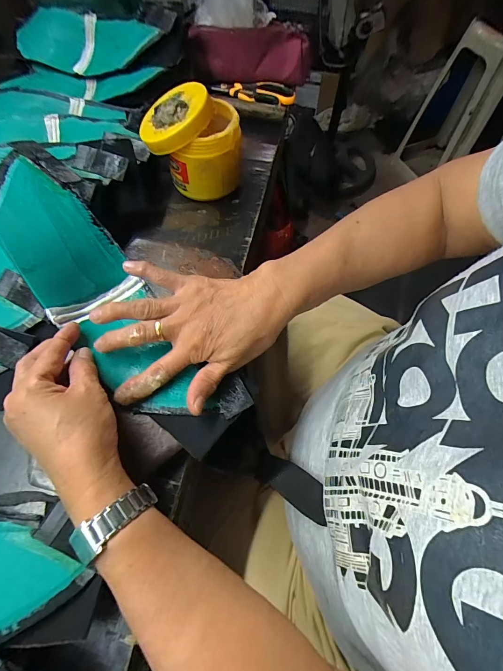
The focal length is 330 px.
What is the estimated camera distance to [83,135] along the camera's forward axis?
0.461 metres

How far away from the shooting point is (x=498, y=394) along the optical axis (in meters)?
0.161

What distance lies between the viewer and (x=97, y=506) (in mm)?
206

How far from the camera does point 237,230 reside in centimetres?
42.4

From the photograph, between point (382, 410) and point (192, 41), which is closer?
point (382, 410)

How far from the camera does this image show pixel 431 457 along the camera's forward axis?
0.162 metres

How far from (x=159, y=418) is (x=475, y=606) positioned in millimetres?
233

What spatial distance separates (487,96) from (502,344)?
1.415 meters

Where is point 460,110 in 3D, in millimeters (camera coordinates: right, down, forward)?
(885, -953, 1400)

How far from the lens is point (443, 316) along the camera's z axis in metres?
0.202

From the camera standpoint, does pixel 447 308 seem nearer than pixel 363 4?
Yes

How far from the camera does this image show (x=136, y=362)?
0.306 m

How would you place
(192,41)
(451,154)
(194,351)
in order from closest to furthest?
(194,351)
(192,41)
(451,154)

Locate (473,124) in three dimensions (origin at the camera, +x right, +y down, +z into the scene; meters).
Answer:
(0.797, -0.756, 1.187)

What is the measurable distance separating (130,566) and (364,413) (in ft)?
0.617

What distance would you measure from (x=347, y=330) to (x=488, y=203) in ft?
0.761

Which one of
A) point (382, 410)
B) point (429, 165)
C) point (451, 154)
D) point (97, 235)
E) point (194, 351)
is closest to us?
point (382, 410)

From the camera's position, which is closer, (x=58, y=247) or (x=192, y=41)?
(x=58, y=247)

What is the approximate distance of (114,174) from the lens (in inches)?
14.92

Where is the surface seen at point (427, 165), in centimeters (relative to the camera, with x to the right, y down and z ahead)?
(86.6, -83.9, 162.5)

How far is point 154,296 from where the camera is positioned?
339 millimetres

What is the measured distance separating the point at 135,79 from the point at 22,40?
0.769 feet

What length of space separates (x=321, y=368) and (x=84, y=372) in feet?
0.986
